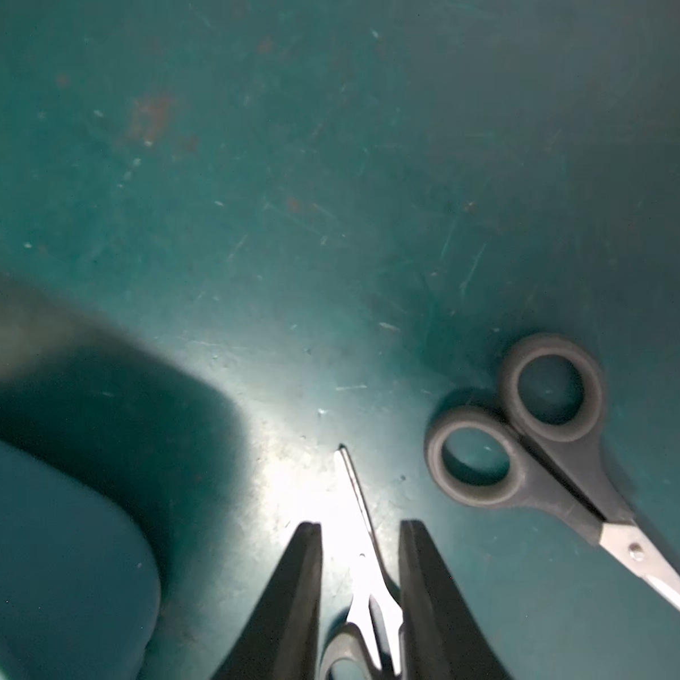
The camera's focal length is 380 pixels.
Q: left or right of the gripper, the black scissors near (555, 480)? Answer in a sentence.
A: To bring the tool in line with the black scissors near (555, 480), nudge it right.
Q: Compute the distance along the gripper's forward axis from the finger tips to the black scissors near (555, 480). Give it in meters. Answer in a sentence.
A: Counting only the direction the gripper points, the black scissors near (555, 480) is ahead of the jaw tips by 0.035m.
